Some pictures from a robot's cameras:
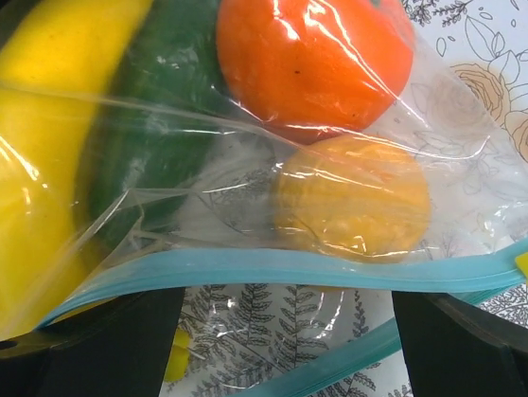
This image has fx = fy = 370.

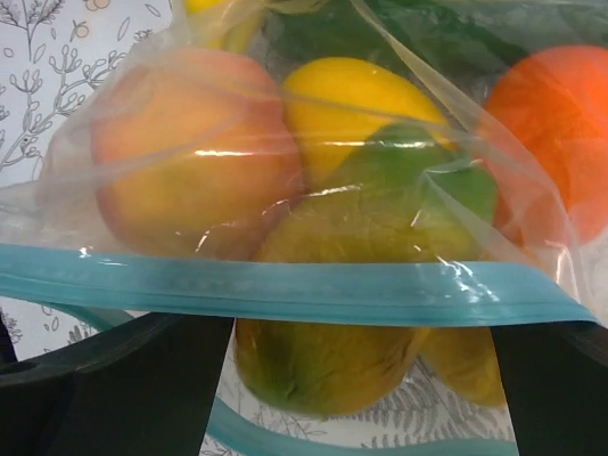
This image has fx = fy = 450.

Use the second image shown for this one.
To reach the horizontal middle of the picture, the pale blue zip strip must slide left.
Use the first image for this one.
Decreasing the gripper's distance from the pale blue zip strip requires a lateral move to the left.
